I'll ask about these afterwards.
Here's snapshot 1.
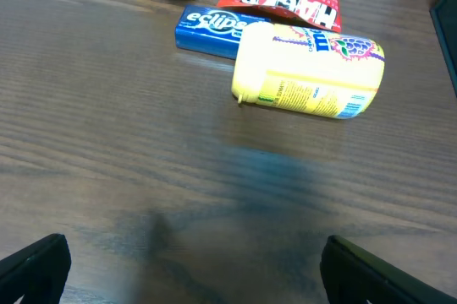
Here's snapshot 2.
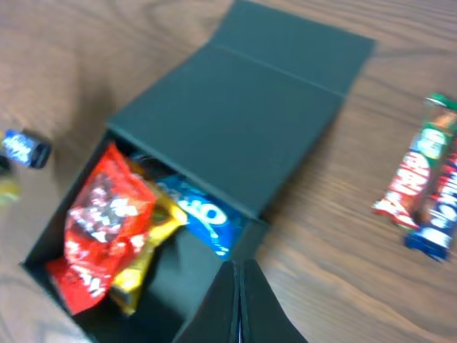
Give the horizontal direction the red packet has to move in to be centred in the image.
right
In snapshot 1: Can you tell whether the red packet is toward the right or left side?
right
